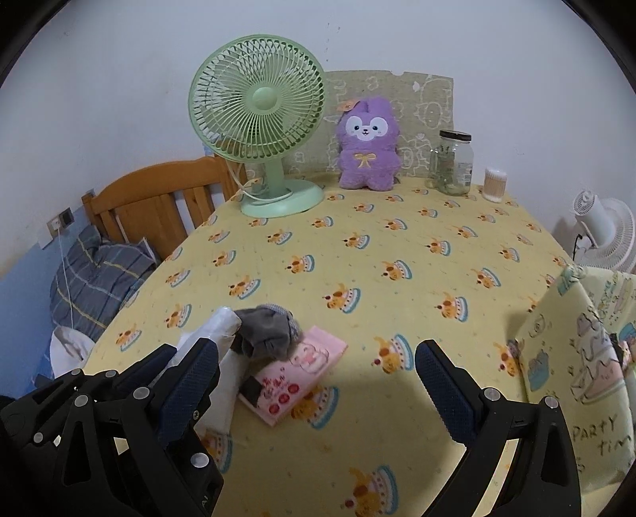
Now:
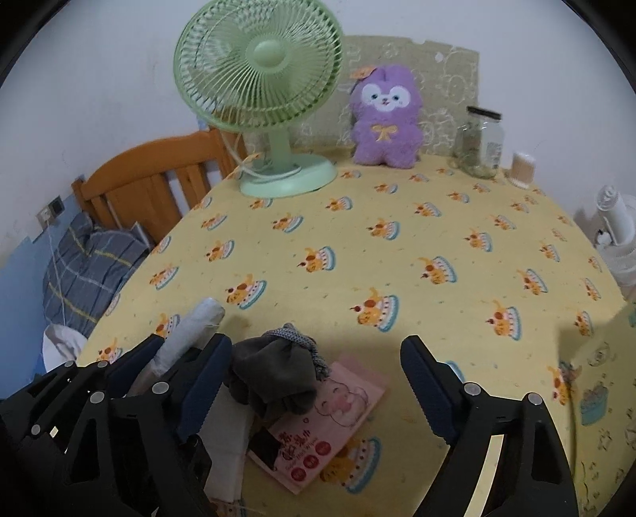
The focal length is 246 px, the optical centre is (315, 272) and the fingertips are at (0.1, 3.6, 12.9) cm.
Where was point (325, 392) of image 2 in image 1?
[297, 350]
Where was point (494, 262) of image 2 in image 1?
[450, 263]
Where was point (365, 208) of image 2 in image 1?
[343, 225]
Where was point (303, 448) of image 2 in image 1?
[279, 388]
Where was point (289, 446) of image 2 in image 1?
[269, 388]
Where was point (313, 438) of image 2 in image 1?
[286, 381]
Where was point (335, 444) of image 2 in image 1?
[303, 385]
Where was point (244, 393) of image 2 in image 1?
[239, 343]
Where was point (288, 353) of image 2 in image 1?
[271, 317]
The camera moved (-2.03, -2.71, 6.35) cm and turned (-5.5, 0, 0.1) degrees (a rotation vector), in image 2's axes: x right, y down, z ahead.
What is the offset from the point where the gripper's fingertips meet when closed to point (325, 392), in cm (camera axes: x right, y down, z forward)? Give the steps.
Match in image 1: (297, 350)
Lens distortion: too large to triangulate
Estimated depth ≈ 13.8 cm
Right of the camera ≈ 0.6 cm
Down from the camera ≈ 7.3 cm
From the fingertips = (right, down, depth) - fingertips = (0.6, 7.3, 13.8) - (0.1, 3.6, 12.9) = (0.5, 3.7, 0.9) cm
Between the fingers? no
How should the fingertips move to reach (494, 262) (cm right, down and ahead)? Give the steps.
Match in image 1: (450, 263)
Lens distortion: too large to triangulate
Estimated depth ≈ 20.8 cm
Right of the camera ≈ 18.8 cm
Down from the camera ≈ -1.1 cm
From the fingertips = (right, down, depth) - fingertips = (18.8, -1.1, 20.8) - (0.1, 3.6, 12.9) = (18.7, -4.7, 7.9) cm
Between the fingers? no
